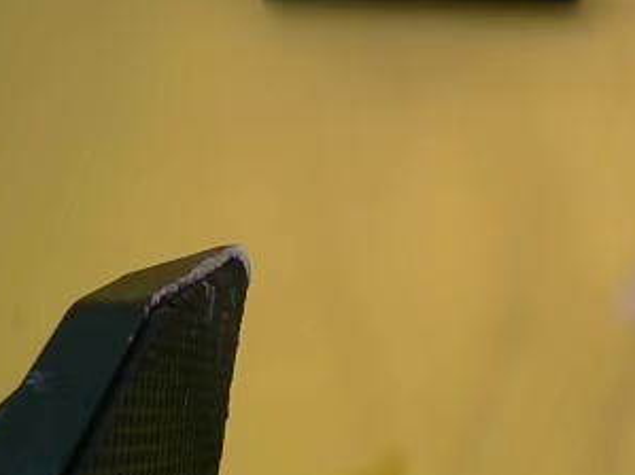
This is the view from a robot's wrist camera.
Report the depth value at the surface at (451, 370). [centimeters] 18.4
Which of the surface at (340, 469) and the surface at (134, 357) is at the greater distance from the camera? surface at (340, 469)
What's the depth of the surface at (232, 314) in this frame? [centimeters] 10.4
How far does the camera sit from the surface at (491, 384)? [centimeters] 18.2
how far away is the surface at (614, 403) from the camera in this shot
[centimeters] 17.7
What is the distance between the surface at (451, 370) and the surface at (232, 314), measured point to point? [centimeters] 9.2
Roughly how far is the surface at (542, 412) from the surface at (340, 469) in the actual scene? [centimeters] 4.5
